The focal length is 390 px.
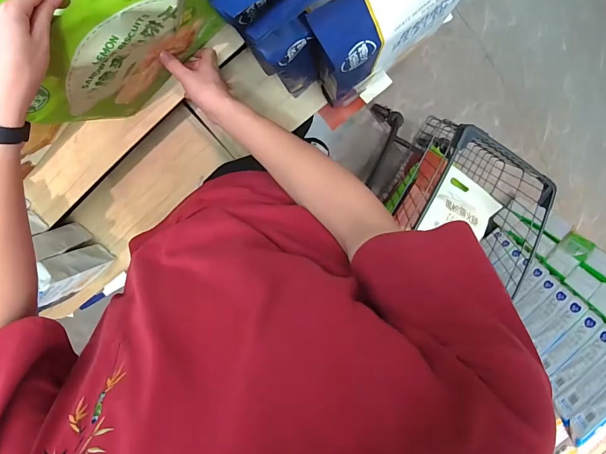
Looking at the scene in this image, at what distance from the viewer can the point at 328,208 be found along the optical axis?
0.481 m

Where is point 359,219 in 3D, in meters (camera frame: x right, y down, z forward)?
(0.066, -0.008, 0.449)

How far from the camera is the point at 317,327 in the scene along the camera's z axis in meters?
0.291

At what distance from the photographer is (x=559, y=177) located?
1.664 metres

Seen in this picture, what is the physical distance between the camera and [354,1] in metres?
0.364

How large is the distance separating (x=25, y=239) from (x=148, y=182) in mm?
521

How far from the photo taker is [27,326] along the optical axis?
299 millimetres

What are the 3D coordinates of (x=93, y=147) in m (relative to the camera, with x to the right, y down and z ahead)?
(-0.405, -0.151, 0.673)

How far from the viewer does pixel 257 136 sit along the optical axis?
0.522m

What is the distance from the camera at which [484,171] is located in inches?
45.35

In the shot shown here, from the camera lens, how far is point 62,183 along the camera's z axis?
0.684m

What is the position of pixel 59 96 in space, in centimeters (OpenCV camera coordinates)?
(-28.2, -15.2, 37.7)

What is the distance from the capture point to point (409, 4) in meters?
0.409
